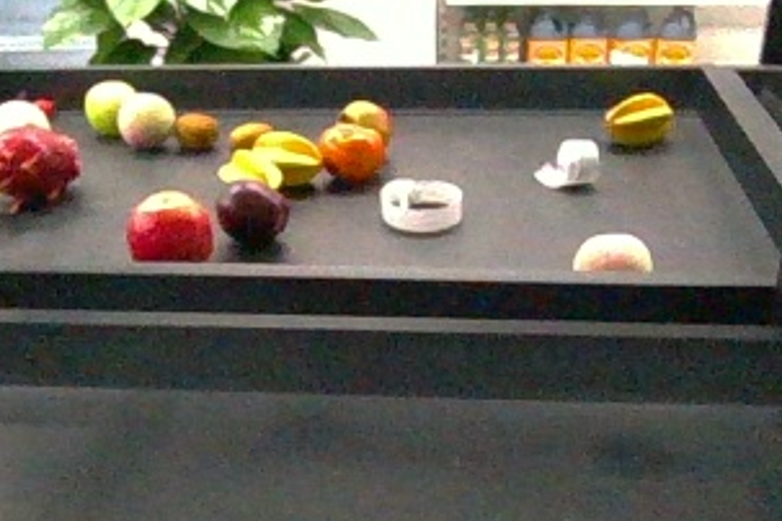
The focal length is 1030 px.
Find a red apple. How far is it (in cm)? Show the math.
Location: (171, 225)
Edges: (127, 225), (210, 225)
Apparent span = 210 - 127 = 83 px
Actual span ≈ 8.9 cm
Distance from the camera = focal length * actual span / apparent span = 1030 * 8.9 / 83 = 110.4 cm
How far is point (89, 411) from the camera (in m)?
0.906
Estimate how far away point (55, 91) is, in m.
1.642
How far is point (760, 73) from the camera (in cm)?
154.6
